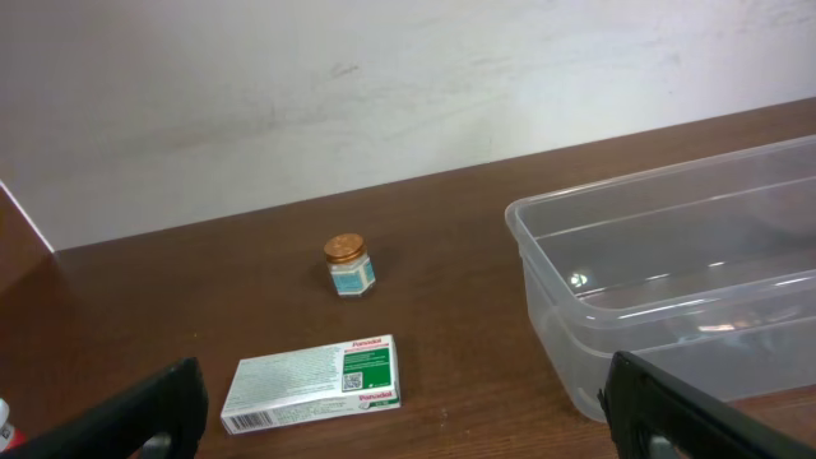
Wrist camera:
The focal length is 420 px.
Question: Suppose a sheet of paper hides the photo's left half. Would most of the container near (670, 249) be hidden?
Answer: No

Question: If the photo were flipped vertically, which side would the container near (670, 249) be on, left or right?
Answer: Right

